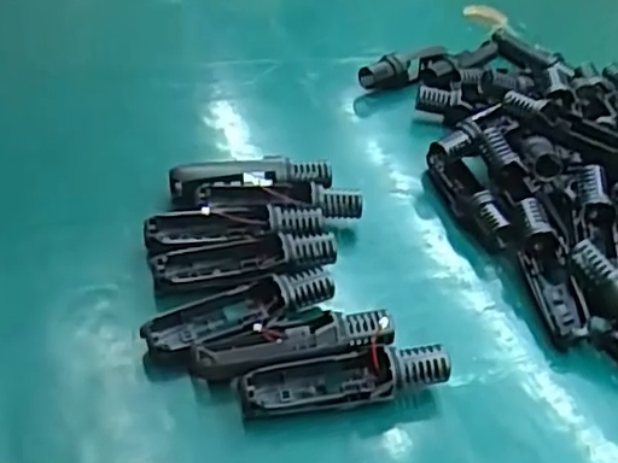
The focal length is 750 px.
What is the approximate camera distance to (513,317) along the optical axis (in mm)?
520

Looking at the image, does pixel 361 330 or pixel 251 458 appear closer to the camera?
pixel 251 458

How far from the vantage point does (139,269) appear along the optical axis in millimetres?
517

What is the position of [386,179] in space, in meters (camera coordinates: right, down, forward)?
(0.065, -0.044, 0.626)

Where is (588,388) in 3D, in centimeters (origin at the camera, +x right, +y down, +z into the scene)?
(17.8, 10.1, 47.0)

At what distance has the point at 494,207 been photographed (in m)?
0.568

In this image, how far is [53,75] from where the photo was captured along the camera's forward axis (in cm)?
143.8

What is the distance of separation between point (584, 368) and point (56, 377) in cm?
32.8

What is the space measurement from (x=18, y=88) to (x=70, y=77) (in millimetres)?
113

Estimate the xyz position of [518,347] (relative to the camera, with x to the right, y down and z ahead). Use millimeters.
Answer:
(138, 77, 488)

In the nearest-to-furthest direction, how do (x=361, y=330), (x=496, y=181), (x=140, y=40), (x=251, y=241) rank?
(x=361, y=330)
(x=251, y=241)
(x=496, y=181)
(x=140, y=40)

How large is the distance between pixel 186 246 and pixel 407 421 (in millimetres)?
188

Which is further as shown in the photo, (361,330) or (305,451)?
(361,330)

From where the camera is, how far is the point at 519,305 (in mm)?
532

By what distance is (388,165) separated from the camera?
64.3cm

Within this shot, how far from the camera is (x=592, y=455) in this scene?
42.4 cm

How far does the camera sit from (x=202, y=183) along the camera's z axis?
0.566m

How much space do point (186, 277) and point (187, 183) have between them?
0.101 meters

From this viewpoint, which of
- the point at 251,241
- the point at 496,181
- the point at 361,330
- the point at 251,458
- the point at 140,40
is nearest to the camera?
the point at 251,458

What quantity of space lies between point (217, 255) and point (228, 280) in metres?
0.026

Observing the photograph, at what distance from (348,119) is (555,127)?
0.205m

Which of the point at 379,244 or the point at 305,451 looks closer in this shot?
the point at 305,451

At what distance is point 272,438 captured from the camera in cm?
42.5
